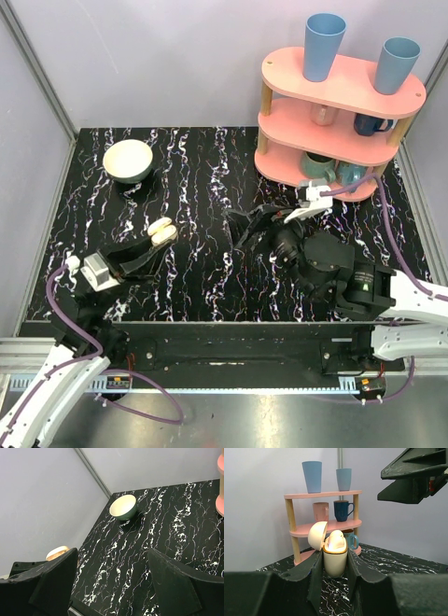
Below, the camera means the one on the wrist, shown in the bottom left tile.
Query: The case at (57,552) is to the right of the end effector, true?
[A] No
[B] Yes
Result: A
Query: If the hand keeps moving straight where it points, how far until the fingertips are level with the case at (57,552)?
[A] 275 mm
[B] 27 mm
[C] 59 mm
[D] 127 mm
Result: C
